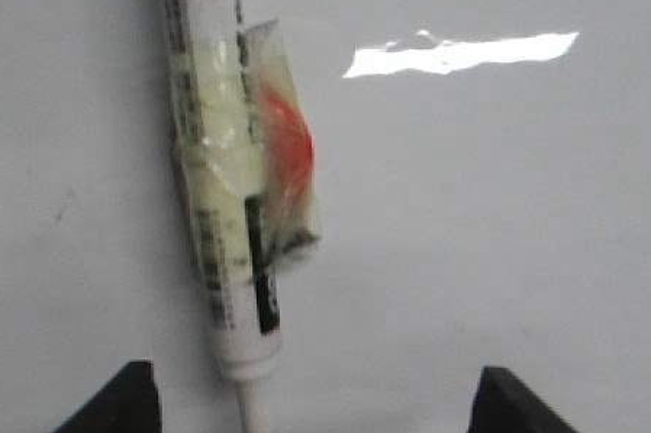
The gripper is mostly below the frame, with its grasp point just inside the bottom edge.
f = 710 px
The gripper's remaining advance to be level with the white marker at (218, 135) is 34 millimeters.
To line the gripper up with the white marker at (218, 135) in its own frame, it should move 18 millimeters to the left and 38 millimeters up.
